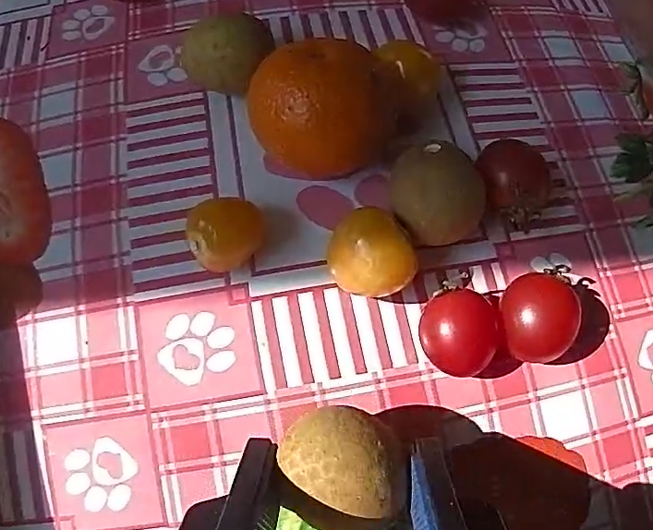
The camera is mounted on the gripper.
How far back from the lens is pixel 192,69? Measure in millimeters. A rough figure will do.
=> 156 millimetres
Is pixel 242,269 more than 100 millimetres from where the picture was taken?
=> yes
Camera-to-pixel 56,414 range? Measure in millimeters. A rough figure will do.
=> 130 millimetres
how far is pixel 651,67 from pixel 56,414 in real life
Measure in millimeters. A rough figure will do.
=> 219 millimetres
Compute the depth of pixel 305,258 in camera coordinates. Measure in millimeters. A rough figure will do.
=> 149 millimetres
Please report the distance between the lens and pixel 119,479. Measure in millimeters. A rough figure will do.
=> 126 millimetres
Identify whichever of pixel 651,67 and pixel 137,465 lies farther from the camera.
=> pixel 651,67
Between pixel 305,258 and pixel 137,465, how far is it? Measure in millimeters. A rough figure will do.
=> 68 millimetres
